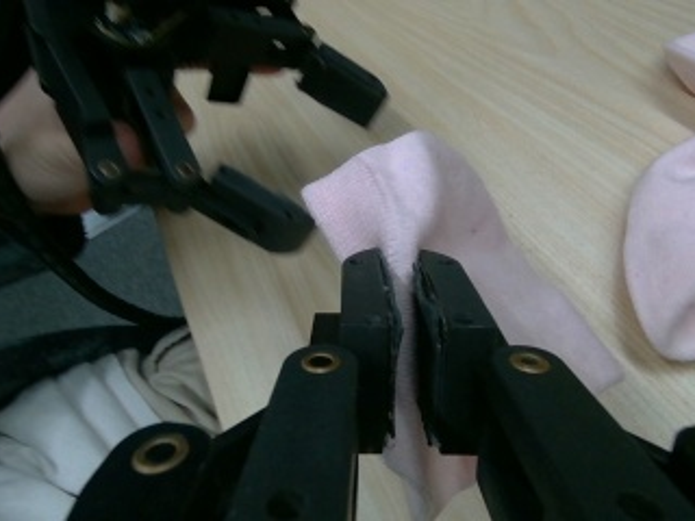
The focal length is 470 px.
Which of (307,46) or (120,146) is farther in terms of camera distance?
(307,46)

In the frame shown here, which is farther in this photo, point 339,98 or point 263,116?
point 263,116

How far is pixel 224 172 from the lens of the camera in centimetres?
15.8

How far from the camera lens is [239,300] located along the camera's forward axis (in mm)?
221

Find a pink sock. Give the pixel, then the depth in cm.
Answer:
[418, 218], 9.8 cm

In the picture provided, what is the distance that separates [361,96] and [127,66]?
0.328 ft

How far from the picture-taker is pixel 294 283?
21.7cm

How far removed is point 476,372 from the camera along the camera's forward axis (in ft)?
0.223

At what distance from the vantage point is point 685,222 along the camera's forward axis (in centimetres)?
16.0

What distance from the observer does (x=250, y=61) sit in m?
0.199

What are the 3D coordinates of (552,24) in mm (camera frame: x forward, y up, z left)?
(261, 132, -115)

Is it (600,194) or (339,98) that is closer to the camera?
(600,194)

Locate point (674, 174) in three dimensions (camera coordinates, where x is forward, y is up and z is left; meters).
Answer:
(0.176, 0.033, -0.124)

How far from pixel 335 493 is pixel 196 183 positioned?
130 millimetres

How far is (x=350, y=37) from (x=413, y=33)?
4.2cm

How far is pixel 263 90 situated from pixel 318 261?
0.144 metres

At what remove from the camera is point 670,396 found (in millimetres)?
152

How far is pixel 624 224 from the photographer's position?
0.616 ft
